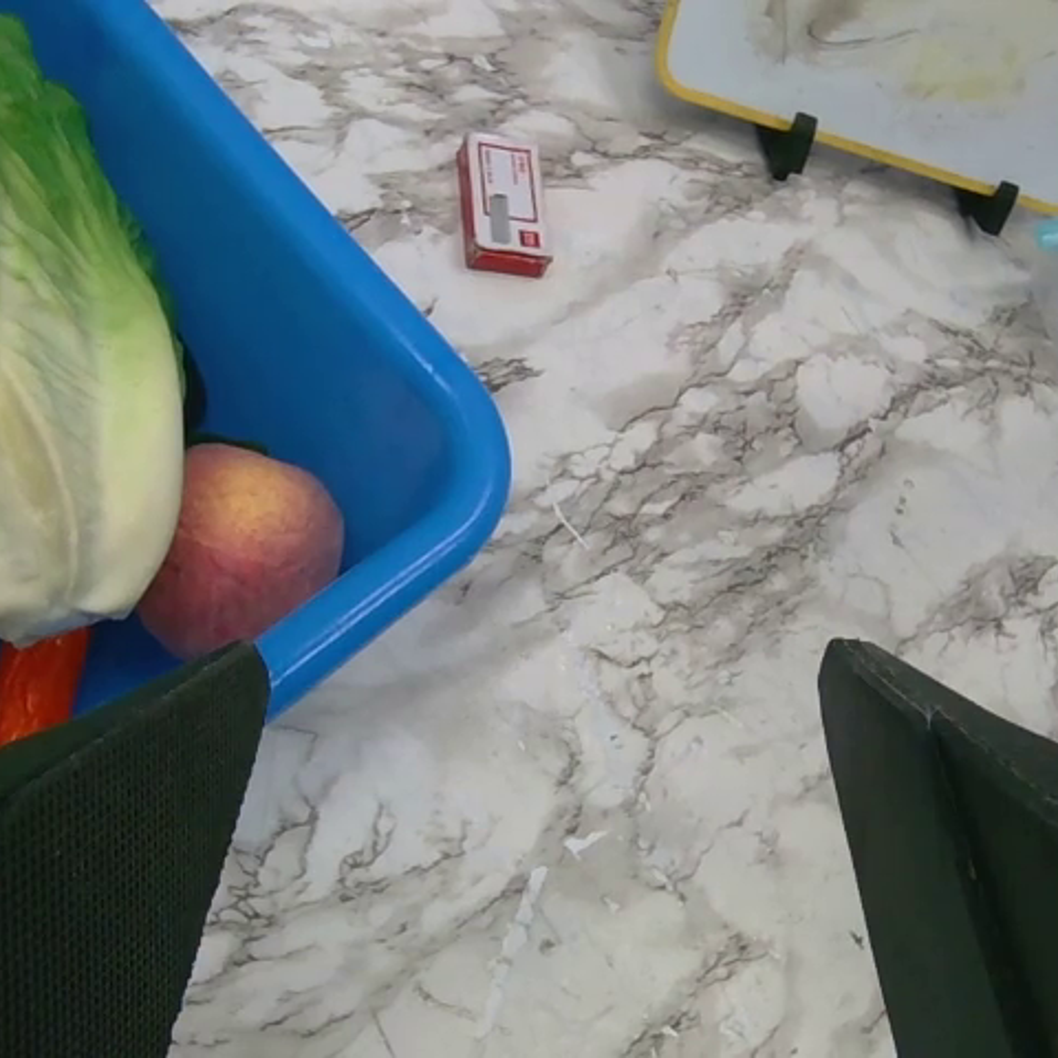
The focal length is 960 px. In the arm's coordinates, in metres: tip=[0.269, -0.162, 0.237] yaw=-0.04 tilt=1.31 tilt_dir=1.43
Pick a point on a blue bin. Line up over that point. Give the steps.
Blue bin: at (342, 386)
Going straight down, the gripper lands at: (335, 831)
Gap right in the picture ≈ -0.023 m
Gap up in the picture ≈ 0.123 m
Picture right, in the arm's axes = (cos(yaw), sin(yaw)) = (cos(-0.04), sin(-0.04)) = (0.999, -0.040)
Picture up, in the arm's axes = (-sin(yaw), cos(yaw)) = (0.040, 0.999)
Move = gap right × picture right + gap up × picture up = -0.023 × (0.999, -0.040) + 0.123 × (0.040, 0.999) = (-0.018, 0.124) m
New position = tip + move = (0.269, -0.162) + (-0.018, 0.124) = (0.251, -0.038) m
Length of the move = √((-0.018)² + 0.124²) = 0.125 m
Lined up before moving (within 0.02 m)? 0.125 ≥ 0.02, so no
